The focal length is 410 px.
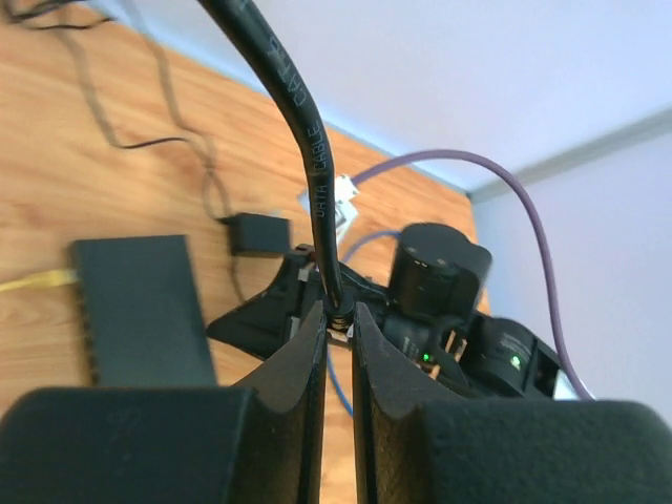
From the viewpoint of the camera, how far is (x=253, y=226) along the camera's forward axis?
18.32 inches

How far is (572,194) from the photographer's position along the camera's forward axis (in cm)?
84.4

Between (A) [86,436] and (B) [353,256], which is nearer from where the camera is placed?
(A) [86,436]

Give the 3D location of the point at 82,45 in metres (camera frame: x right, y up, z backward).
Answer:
(-0.265, 0.213, -0.411)

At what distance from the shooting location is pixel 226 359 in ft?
1.419

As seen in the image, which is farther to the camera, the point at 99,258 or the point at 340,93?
the point at 340,93

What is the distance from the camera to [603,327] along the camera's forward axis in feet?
2.543

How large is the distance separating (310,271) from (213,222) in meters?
0.194

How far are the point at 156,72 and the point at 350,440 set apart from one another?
1.641 feet

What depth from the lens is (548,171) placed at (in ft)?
2.883

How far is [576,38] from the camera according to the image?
543mm

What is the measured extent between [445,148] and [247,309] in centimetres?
57.6

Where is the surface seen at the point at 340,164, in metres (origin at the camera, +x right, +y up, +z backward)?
(-0.004, 0.146, -0.661)

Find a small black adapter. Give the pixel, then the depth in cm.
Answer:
(257, 232), 46.8 cm

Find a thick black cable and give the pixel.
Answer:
(305, 117)

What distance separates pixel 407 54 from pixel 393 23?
0.058m

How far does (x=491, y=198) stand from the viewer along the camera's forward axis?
969 mm

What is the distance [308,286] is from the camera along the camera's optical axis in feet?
1.063

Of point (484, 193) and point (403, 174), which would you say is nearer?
point (403, 174)
